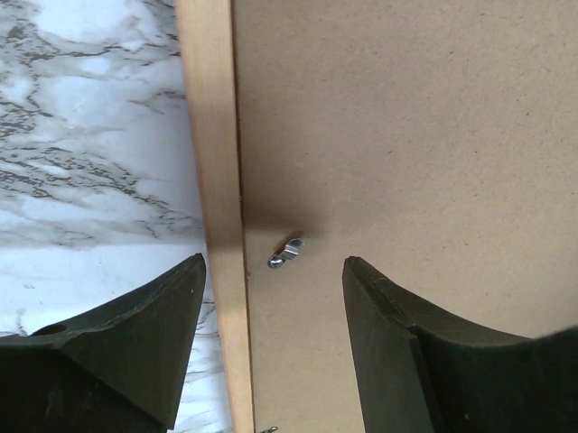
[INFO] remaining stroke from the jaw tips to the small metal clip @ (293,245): 2 cm.
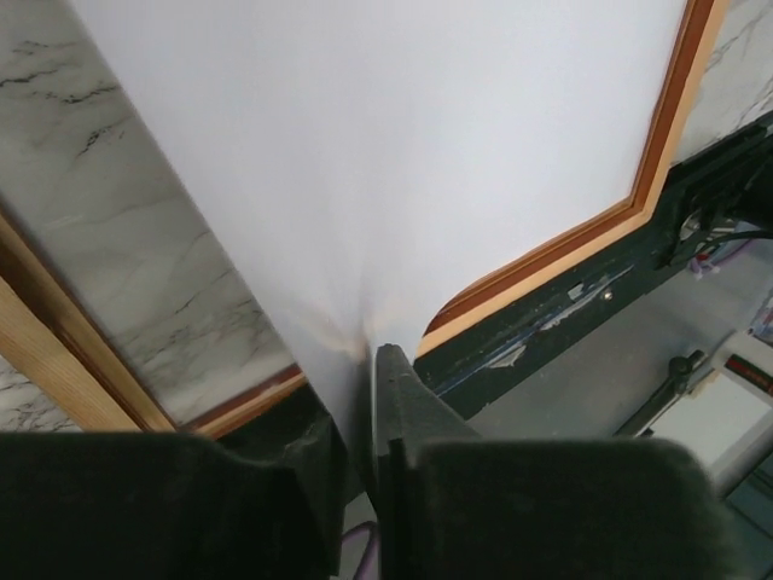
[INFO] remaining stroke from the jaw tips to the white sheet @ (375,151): 8 cm.
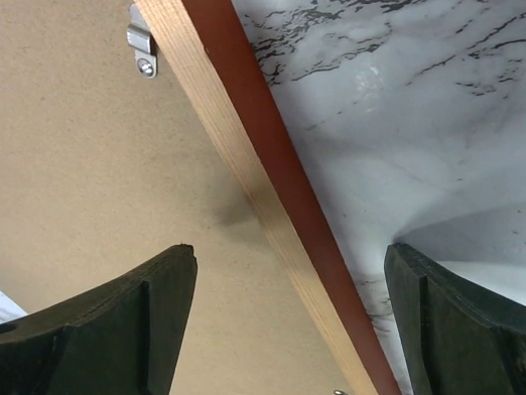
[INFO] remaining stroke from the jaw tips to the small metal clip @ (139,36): 3 cm.
